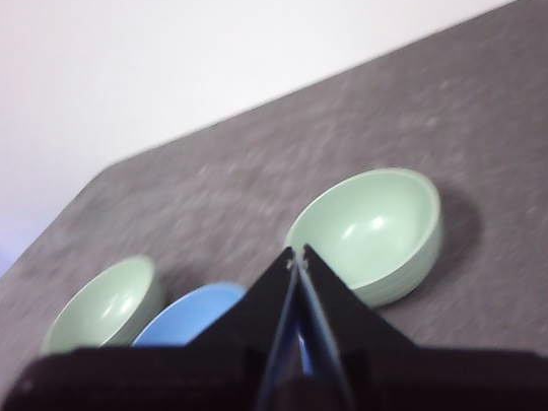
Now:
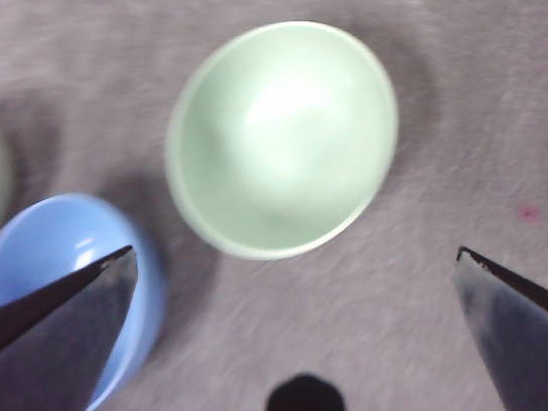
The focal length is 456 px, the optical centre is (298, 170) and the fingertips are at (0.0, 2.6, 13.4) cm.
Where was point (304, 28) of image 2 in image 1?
[372, 176]
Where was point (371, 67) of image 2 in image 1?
[419, 179]
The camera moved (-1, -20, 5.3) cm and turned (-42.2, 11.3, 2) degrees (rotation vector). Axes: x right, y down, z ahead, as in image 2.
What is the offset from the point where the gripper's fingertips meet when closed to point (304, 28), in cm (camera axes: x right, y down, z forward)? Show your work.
Match in image 1: (372, 176)
Lens distortion: small
With the camera's turn undone = (372, 176) rotated by (42.2, -11.3, -2) degrees = (279, -233)
Disparity in y = -233 - 28 = -261 px
Pixels from centre = -233 - 170 = -403 px
Depth = (focal length * move down - pixels from centre * move ahead) / disparity = (456 * (-20) - (-403) * 5.3) / (-261) = (-9120 - (-2135.9)) / (-261) = -6984.1 / (-261) = 26.8 cm
Right of the camera = (x - centre x) * depth / focal length = (304 - 298) * 26.8 / 456 = 0.4 cm
Down from the camera = (y - centre y) * depth / focal length = (28 - 170) * 26.8 / 456 = -8.3 cm
Offset = (right, down, depth) - fingertips = (0.4, -8.3, 26.8) - (0.0, 2.6, 13.4) = (0.4, -10.9, 13.4) cm
Would the fingertips close on that exact spot? no
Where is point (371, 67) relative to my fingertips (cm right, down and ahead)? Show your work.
Match in image 1: (419, 179)
Lens distortion: small
With the camera's turn undone = (419, 179) rotated by (42.2, -11.3, -2) degrees = (338, -225)
Disparity in y = -225 - 67 = -292 px
Pixels from centre = -225 - 170 = -395 px
Depth = (focal length * move down - pixels from centre * move ahead) / disparity = (456 * (-20) - (-395) * 5.3) / (-292) = (-9120 - (-2093.5)) / (-292) = -7026.5 / (-292) = 24.1 cm
Right of the camera = (x - centre x) * depth / focal length = (371 - 298) * 24.1 / 456 = 3.9 cm
Down from the camera = (y - centre y) * depth / focal length = (67 - 170) * 24.1 / 456 = -5.4 cm
Offset = (right, down, depth) - fingertips = (3.9, -5.4, 24.1) - (0.0, 2.6, 13.4) = (3.9, -8.0, 10.7) cm
Would the fingertips close on that exact spot? no
